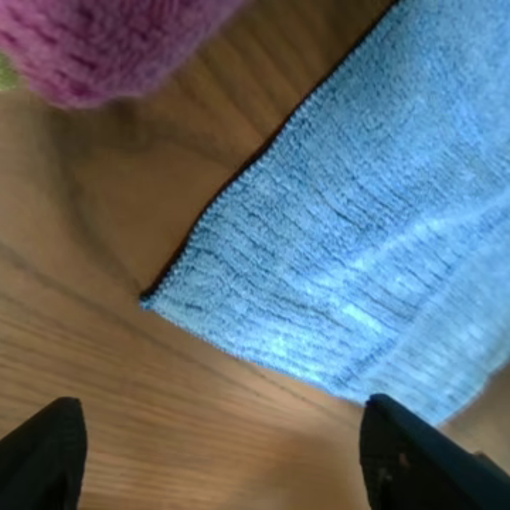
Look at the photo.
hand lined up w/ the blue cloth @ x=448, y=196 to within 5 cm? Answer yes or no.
No.
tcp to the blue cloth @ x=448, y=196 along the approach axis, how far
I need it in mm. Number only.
137
